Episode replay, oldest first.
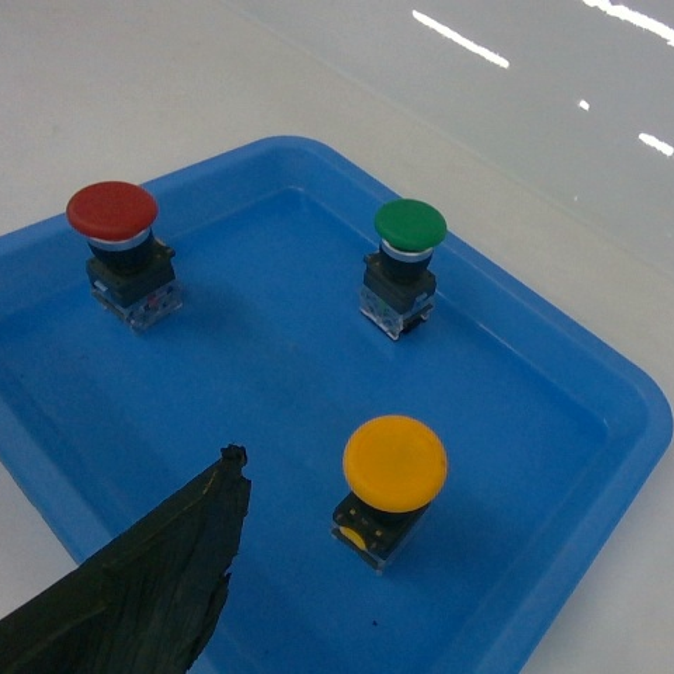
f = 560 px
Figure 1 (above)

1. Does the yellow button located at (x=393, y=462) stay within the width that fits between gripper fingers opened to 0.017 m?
No.
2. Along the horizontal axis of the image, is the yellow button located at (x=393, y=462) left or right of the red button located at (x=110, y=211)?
Right.
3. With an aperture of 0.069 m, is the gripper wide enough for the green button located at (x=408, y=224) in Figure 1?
Yes.
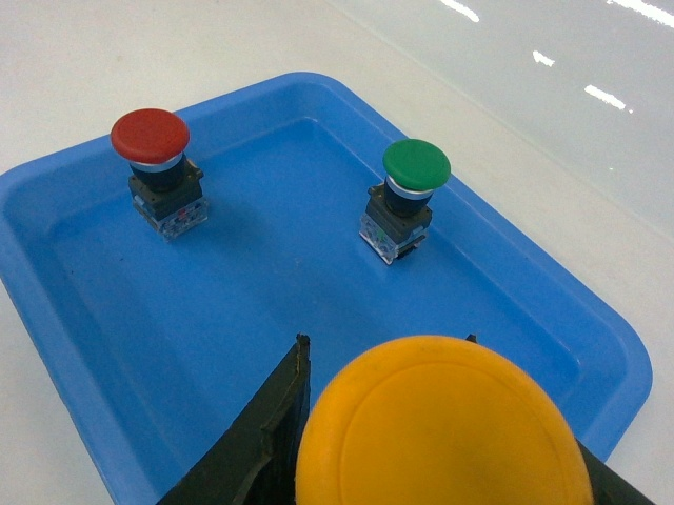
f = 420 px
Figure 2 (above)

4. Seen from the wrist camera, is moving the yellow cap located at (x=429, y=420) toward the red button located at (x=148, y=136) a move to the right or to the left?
Left.
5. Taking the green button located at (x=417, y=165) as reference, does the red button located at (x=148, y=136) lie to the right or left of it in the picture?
Left.
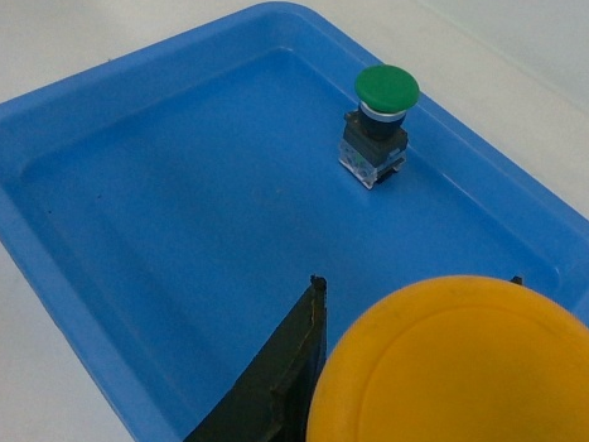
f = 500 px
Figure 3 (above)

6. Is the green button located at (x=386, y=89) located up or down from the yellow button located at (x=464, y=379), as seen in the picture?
Up.
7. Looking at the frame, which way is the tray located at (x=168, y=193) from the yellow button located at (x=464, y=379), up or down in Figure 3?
Up.
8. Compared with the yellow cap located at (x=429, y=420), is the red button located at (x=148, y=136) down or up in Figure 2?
Up.
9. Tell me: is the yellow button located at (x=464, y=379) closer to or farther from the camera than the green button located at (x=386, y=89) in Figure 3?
Closer.
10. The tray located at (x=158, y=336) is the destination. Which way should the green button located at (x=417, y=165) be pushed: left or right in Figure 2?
Left.
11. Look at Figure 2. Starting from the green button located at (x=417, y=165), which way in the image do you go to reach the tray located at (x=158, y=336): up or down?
Down.
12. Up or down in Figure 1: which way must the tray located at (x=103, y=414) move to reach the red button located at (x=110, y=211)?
Up.
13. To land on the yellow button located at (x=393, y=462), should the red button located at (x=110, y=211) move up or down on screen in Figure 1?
Down.
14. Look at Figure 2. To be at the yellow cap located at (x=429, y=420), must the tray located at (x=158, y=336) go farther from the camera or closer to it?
Closer.
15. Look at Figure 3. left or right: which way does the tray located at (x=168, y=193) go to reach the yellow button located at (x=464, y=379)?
Right.
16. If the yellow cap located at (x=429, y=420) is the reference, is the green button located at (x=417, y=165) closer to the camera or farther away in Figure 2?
Farther.
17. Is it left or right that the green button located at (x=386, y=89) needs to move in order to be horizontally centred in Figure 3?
Left.
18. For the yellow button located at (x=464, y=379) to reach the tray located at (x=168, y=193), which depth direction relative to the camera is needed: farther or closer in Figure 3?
Farther.
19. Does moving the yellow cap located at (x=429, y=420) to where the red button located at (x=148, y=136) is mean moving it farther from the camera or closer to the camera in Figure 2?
Farther.
